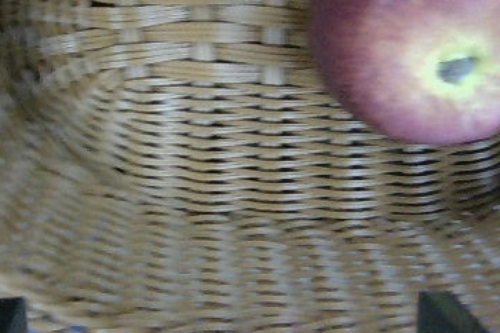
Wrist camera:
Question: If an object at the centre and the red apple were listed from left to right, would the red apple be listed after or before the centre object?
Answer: after

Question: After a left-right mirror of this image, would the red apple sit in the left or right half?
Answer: left

